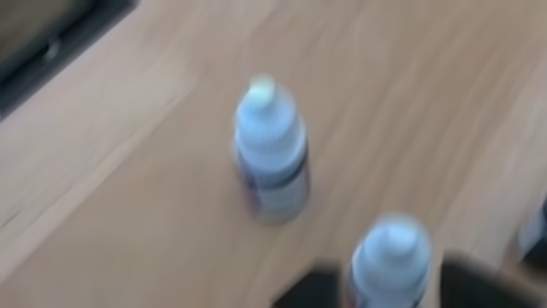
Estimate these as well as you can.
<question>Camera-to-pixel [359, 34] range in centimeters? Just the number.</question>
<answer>18.8</answer>
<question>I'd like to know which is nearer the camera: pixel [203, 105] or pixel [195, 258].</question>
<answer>pixel [195, 258]</answer>
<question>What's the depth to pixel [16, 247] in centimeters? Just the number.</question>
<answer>15.6</answer>
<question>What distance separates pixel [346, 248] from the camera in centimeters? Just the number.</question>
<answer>14.5</answer>
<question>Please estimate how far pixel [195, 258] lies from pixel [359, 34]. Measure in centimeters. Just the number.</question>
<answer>9.9</answer>
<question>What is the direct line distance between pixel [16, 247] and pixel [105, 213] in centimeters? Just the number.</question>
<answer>2.6</answer>
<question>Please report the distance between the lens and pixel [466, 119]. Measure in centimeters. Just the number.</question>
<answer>16.4</answer>
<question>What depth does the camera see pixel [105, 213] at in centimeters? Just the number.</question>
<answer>15.9</answer>
